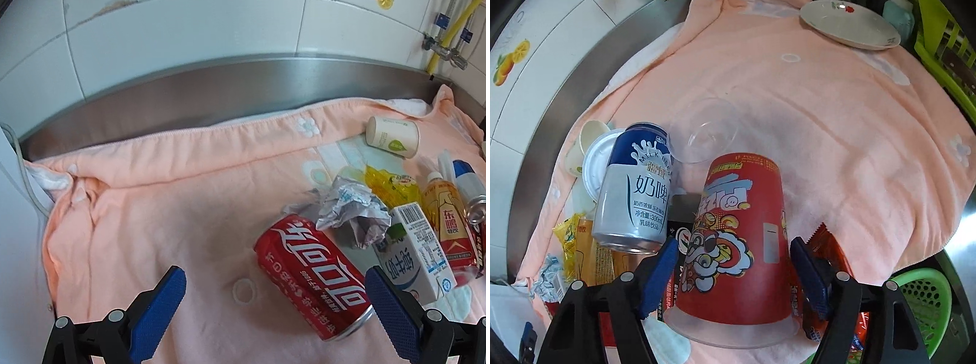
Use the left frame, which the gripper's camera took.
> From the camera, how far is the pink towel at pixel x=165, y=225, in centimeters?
23.3 cm
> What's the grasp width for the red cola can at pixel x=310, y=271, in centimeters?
5.7 cm
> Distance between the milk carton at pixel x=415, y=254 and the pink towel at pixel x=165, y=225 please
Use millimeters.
266 mm
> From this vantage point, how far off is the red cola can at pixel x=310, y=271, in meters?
0.164 m
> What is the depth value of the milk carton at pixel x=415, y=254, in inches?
7.2 in
